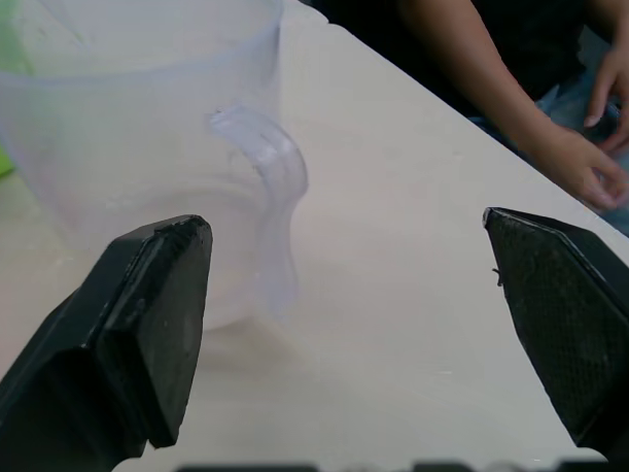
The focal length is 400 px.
Question: I'd like the distance from the camera to pixel 124,262. Answer in m.
Answer: 0.067 m

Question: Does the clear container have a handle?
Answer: Yes, the clear container has a handle.

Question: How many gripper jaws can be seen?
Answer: Two gripper jaws can be seen.

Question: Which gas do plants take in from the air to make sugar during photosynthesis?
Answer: Plants take in carbon dioxide to make sugar during photosynthesis.

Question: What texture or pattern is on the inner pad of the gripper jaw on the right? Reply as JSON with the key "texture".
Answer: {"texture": "fine grid"}

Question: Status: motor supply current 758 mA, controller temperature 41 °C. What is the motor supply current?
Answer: The motor supply current is 758 mA.

